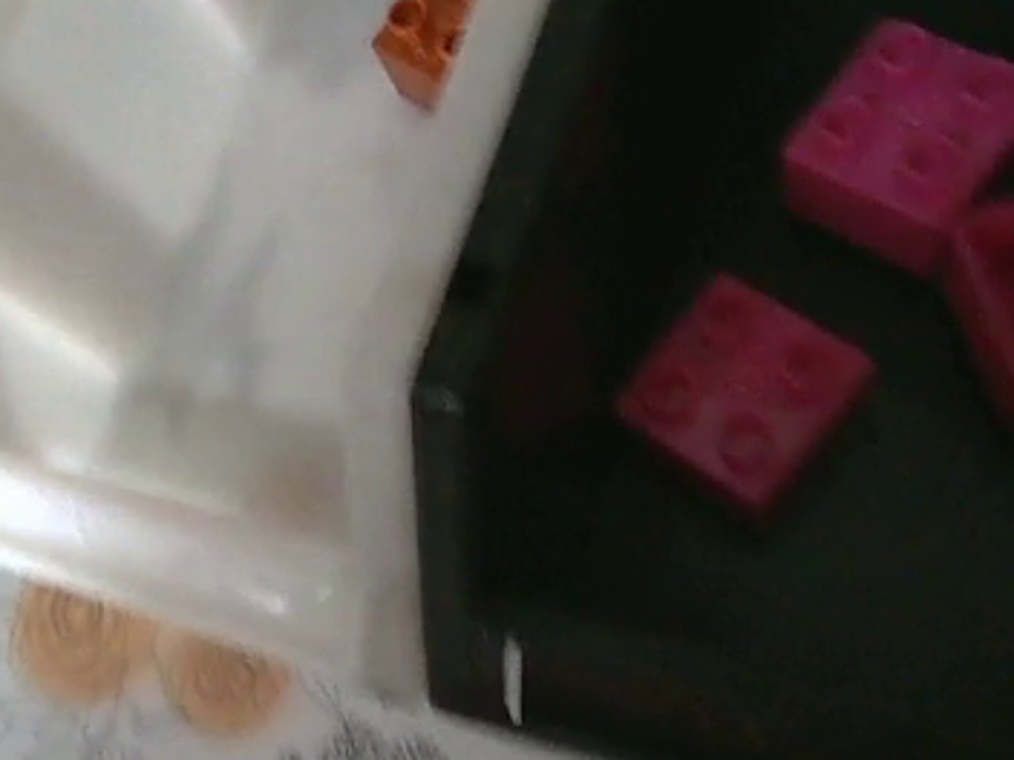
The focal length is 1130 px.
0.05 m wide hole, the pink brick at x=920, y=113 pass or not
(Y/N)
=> Y
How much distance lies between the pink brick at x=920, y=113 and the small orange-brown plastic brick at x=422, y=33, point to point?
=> ~10.1 cm
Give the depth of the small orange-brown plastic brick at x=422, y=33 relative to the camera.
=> ~23.8 cm
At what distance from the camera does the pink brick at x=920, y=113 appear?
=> ~19.3 cm
